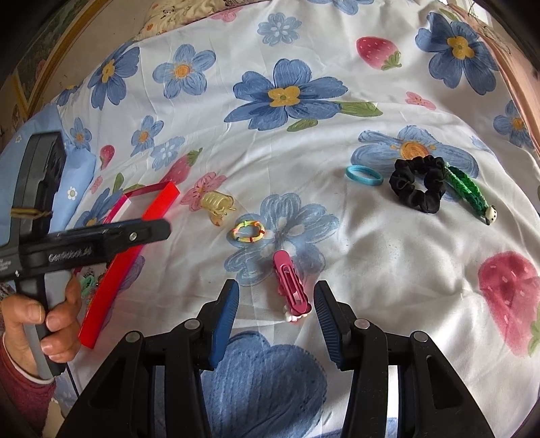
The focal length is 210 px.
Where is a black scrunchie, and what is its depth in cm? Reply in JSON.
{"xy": [402, 180], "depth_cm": 16.5}
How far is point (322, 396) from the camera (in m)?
0.089
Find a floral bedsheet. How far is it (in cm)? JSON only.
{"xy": [257, 107], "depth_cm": 42.3}
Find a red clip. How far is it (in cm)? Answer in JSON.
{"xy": [297, 308], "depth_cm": 14.1}
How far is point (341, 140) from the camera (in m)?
0.268
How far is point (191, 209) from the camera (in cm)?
27.4
